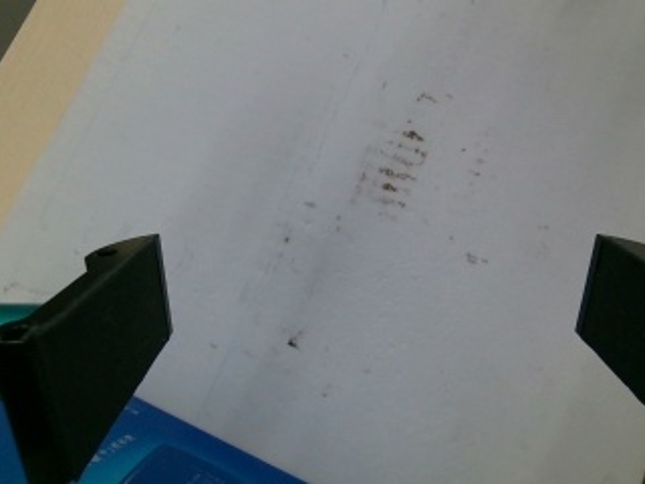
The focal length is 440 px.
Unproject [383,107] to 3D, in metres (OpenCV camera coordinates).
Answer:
(0.048, -0.105, 0.340)

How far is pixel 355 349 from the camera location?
31.4cm

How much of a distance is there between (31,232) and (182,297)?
131 mm

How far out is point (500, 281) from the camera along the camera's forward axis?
0.315 m

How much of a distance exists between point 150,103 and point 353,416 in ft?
0.938

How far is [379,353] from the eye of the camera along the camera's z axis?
31.2cm

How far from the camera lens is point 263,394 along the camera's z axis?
31.2cm

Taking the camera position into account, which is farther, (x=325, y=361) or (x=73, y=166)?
(x=73, y=166)

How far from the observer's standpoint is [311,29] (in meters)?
0.355

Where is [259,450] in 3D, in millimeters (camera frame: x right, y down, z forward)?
(-44, 146, 307)

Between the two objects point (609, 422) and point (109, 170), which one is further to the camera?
point (109, 170)

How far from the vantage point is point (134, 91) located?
354 mm

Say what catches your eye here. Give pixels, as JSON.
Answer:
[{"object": "carton", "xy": [180, 454]}]

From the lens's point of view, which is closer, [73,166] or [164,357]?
[164,357]

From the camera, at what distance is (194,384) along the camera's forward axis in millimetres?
316

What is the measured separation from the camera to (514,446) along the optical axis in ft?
0.979

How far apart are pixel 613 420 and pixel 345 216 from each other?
23.7 cm

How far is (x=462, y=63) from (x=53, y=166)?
1.093 feet
